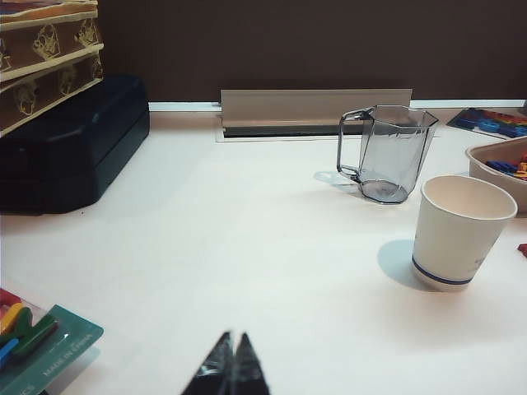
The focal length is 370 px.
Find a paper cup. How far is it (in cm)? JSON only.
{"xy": [460, 234], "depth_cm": 29.5}
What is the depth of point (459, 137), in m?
0.661
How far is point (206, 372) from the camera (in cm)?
7.9
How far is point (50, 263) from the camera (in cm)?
34.6
